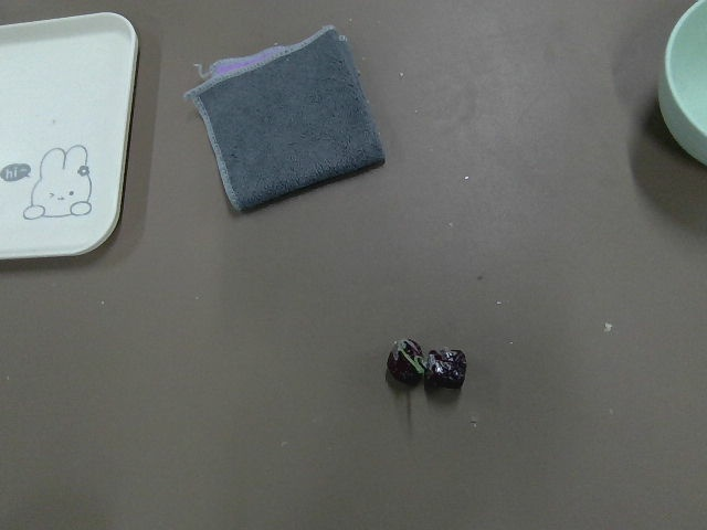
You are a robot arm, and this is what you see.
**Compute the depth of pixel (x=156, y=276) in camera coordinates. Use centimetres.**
38.4

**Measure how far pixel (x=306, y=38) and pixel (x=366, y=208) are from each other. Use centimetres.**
16.2

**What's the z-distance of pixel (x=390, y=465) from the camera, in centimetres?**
32.6

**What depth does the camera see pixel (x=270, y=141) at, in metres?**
0.391

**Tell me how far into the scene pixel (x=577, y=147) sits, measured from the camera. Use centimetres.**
36.5

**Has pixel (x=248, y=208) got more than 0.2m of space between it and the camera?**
Yes

